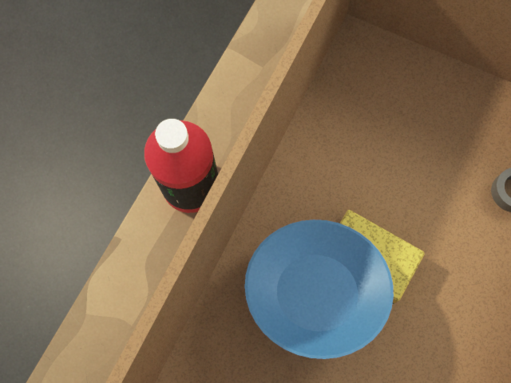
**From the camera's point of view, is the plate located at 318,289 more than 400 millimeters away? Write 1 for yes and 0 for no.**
1

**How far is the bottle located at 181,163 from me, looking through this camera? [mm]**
621 millimeters

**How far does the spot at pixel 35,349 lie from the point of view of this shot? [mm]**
1464 millimeters

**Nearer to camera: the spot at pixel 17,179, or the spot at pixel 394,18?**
the spot at pixel 394,18

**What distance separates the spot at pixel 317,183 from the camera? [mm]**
749 millimeters

